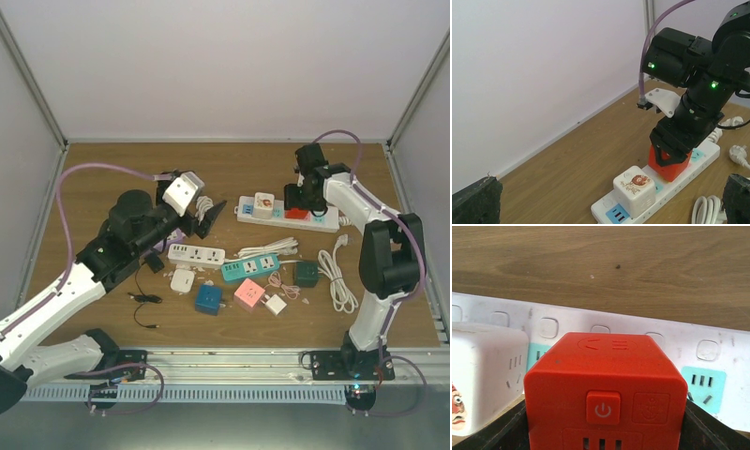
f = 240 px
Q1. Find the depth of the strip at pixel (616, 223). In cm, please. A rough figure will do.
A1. 41

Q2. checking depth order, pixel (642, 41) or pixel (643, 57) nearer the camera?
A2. pixel (643, 57)

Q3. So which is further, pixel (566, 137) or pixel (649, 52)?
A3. pixel (566, 137)

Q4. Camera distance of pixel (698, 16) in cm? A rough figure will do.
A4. 69

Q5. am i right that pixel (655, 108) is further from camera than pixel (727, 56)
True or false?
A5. True.

